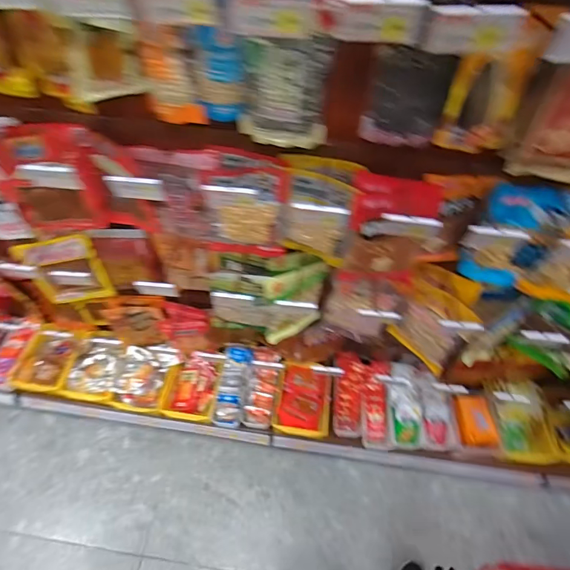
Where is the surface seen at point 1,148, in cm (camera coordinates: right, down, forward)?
(-53.5, -25.8, 74.7)

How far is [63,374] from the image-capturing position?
1367 millimetres

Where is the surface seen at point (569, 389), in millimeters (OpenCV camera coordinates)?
(836, 307, 1162)

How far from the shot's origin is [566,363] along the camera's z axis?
3.530 ft

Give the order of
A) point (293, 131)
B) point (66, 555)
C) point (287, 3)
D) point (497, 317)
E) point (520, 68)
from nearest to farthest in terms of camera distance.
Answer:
1. point (287, 3)
2. point (520, 68)
3. point (293, 131)
4. point (497, 317)
5. point (66, 555)

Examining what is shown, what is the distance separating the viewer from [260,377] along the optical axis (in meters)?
1.387

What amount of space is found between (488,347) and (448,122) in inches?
24.86

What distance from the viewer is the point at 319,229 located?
2.700 feet

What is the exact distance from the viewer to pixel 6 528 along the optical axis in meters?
1.305

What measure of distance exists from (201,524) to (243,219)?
3.656 ft

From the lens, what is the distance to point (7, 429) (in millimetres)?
1466

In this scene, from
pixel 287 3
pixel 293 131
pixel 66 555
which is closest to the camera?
pixel 287 3

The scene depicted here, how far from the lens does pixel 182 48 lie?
627mm

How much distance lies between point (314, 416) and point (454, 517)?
64.2cm

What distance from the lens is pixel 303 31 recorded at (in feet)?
1.440

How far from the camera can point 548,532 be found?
1380 mm

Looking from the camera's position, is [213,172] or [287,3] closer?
[287,3]

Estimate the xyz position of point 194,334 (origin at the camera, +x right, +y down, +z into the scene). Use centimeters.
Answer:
(-28.1, 15.5, 122.7)

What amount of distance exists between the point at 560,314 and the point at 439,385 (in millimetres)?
340

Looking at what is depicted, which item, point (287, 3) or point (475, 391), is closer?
point (287, 3)

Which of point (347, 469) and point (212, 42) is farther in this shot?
point (347, 469)

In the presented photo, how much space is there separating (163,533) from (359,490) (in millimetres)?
695

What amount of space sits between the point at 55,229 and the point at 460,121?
3.049 ft
